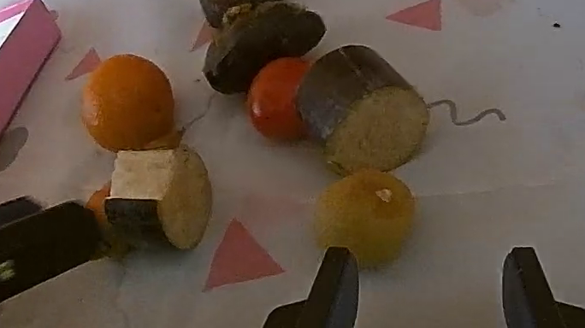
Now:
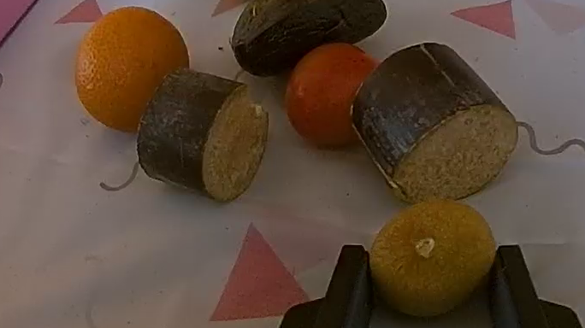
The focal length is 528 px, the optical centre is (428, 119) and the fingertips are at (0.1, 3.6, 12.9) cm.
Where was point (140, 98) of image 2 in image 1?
[137, 128]
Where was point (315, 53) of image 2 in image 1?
[266, 68]
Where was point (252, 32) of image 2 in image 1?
[216, 59]
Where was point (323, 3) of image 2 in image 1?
[265, 27]
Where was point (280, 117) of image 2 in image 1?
[247, 125]
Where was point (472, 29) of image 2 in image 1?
[403, 28]
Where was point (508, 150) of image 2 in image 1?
[421, 123]
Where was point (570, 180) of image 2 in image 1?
[485, 142]
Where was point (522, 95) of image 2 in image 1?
[441, 78]
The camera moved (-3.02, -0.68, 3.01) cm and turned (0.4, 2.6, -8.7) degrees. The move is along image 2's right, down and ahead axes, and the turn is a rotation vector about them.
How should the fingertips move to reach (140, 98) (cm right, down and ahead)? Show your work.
Same point in image 1: (137, 128)
Lens distortion: too large to triangulate
Depth by eye ≈ 14.0 cm
Right of the camera ≈ -8.6 cm
Down from the camera ≈ -0.6 cm
From the fingertips = (right, down, depth) − fingertips = (-8.6, -0.6, 14.0) − (0.1, 3.6, 12.9) = (-8.7, -4.2, 1.1) cm
Would closing now pinch that exact spot? no
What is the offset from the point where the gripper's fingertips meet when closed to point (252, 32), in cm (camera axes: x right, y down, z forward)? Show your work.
Same point in image 1: (216, 59)
Lens distortion: too large to triangulate
Depth by eye ≈ 15.1 cm
Right of the camera ≈ -5.3 cm
Down from the camera ≈ -2.6 cm
From the fingertips = (right, down, depth) − fingertips = (-5.3, -2.6, 15.1) − (0.1, 3.6, 12.9) = (-5.4, -6.2, 2.2) cm
Would closing now pinch that exact spot? no
